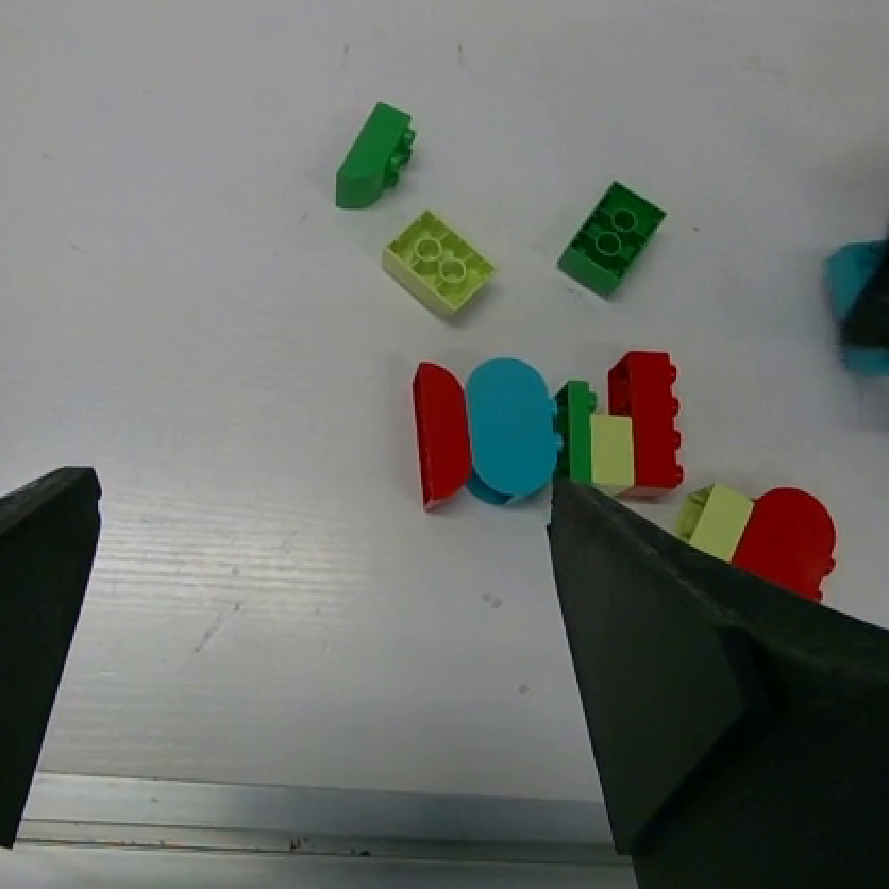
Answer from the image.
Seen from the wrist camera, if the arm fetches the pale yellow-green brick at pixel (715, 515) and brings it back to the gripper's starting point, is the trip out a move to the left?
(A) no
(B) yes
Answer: A
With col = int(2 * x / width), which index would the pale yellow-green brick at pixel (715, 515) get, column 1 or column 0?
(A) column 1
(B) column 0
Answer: A
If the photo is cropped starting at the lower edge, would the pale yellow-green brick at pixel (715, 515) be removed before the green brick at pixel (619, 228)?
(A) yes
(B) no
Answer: A
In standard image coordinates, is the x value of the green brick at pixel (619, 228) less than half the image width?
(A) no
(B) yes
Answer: A
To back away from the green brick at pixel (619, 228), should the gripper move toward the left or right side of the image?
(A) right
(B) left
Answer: B
